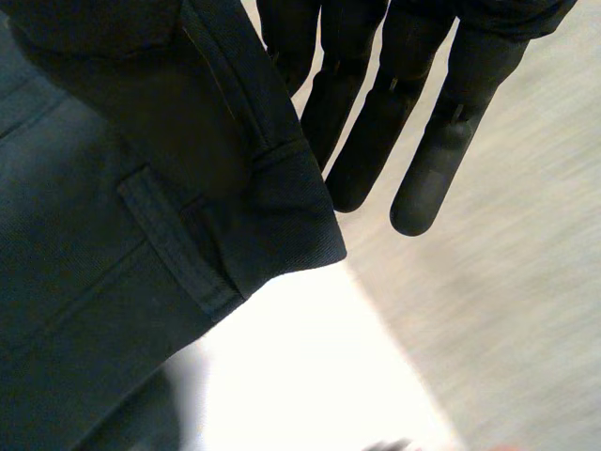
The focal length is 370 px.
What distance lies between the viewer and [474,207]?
532 millimetres

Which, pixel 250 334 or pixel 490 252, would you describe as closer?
pixel 250 334

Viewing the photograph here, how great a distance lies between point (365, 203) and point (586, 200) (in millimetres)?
292

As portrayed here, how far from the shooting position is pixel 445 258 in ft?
1.82

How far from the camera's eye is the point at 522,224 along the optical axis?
508 millimetres

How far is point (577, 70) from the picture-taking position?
1.545 ft

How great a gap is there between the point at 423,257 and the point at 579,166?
23.4cm

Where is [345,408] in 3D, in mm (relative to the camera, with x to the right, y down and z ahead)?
(61, 235, 465)

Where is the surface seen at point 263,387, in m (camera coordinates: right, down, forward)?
(-0.034, 0.169, 0.377)

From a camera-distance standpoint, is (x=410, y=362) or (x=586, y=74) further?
(x=410, y=362)

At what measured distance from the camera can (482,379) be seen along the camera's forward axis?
54.4cm

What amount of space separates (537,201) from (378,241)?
0.740 feet

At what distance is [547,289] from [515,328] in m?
0.07

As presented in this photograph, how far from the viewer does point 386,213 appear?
0.58 meters

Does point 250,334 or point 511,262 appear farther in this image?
point 511,262

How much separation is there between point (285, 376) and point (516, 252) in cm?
36.0

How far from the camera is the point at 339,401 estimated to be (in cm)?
46.4

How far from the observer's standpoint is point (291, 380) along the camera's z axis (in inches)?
16.31

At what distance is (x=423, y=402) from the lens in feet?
1.91

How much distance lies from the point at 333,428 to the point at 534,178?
41.7cm

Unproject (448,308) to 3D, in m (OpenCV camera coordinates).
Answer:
(0.229, 0.130, 0.557)
